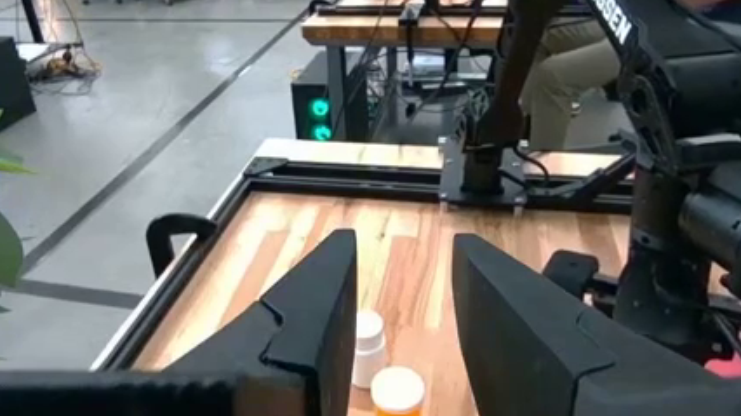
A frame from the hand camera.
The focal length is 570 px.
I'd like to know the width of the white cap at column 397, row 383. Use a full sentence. To grasp the white cap at column 397, row 383, the gripper must open about 45 mm.
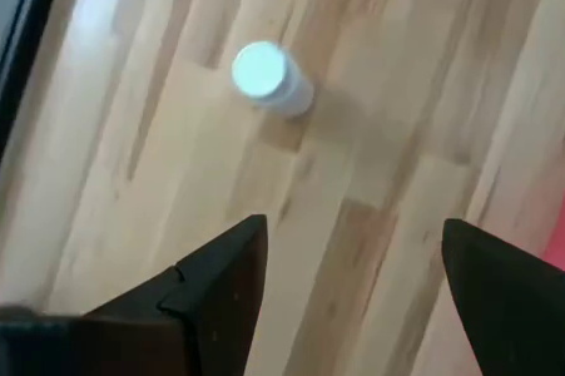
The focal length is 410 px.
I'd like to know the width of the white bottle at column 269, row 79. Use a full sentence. To grasp the white bottle at column 269, row 79, the gripper must open about 37 mm.
